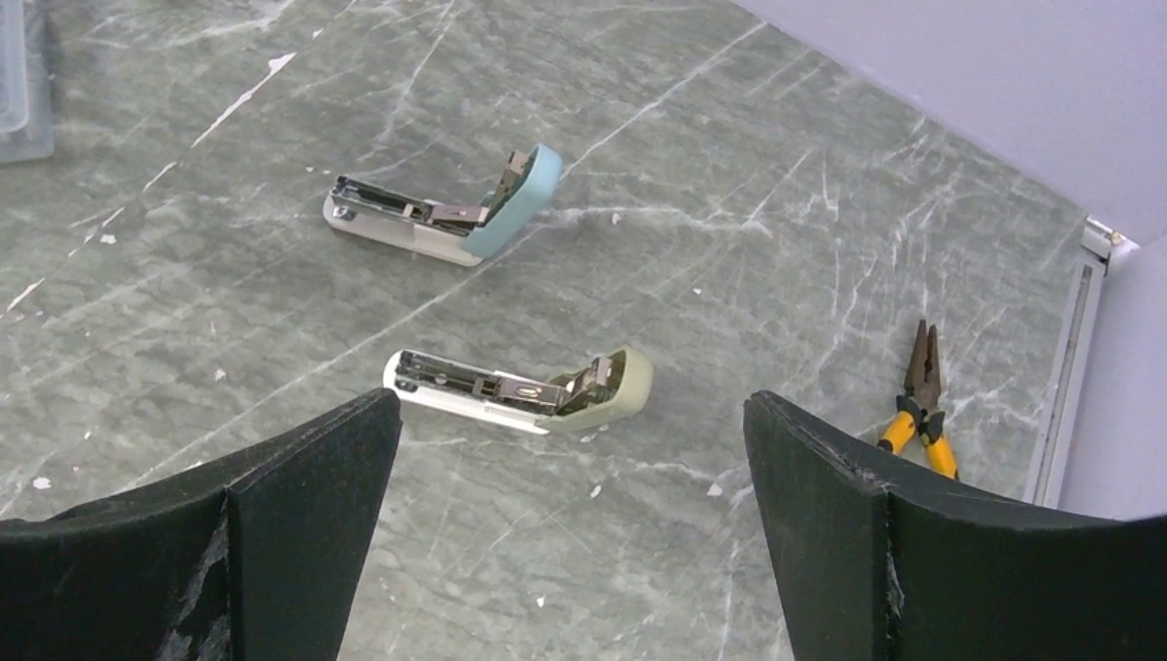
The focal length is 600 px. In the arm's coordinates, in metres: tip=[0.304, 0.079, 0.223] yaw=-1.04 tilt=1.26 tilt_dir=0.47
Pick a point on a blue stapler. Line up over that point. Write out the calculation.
Blue stapler: at (441, 227)
Spot straight below the gripper: (522, 496)
Gap right in the picture ~ -0.059 m
Gap up in the picture ~ 0.155 m
Picture right, in the arm's axes = (cos(yaw), sin(yaw)) = (cos(-1.04), sin(-1.04)) = (0.506, -0.862)
Picture up, in the arm's axes = (-sin(yaw), cos(yaw)) = (0.862, 0.506)
Move = gap right * picture right + gap up * picture up = -0.059 * (0.506, -0.862) + 0.155 * (0.862, 0.506) = (0.104, 0.129) m
New position = tip + move = (0.304, 0.079) + (0.104, 0.129) = (0.408, 0.208) m
Distance to move = sqrt(0.104**2 + 0.129**2) = 0.166 m
Lined up to begin with (within 0.02 m)? 0.166 >= 0.02, so no
